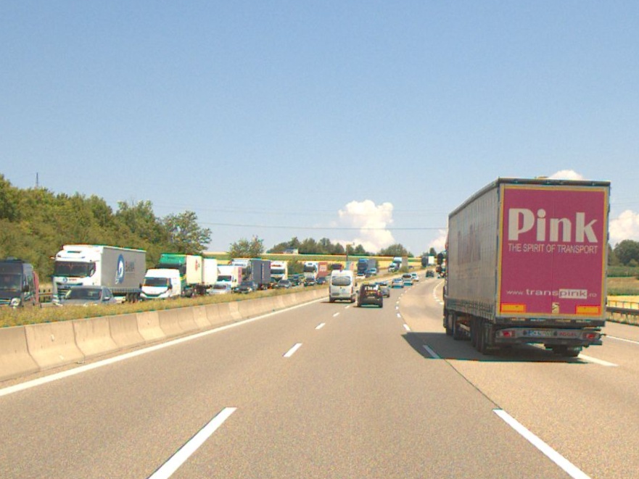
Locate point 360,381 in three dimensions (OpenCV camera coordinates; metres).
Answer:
(0.70, 2.34, 20.14)

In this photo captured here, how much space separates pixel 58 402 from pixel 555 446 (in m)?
7.31

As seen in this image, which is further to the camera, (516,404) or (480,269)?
(480,269)

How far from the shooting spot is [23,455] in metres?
11.0

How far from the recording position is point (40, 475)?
9.67 m

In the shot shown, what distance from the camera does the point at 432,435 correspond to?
12.7 meters

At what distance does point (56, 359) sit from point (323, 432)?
11060 millimetres

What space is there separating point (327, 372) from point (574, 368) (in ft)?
18.1

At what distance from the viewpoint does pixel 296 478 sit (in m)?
9.68

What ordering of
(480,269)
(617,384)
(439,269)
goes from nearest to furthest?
(617,384) → (480,269) → (439,269)

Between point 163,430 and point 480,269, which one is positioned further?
point 480,269

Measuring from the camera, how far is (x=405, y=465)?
10.5 meters

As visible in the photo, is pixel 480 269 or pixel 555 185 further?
pixel 480 269

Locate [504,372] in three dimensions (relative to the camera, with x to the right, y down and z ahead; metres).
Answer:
(3.67, 2.50, 22.99)

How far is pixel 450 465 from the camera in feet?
34.3

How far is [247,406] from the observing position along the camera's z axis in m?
15.7

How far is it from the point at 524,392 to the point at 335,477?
8.94m

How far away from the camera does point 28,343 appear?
21.4 meters

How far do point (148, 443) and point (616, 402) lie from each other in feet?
25.8

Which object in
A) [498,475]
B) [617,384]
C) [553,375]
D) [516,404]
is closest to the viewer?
[498,475]

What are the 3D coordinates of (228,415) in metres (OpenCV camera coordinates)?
(-1.13, 2.09, 14.58)

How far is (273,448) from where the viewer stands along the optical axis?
1150 cm

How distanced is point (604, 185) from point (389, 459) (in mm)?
15870
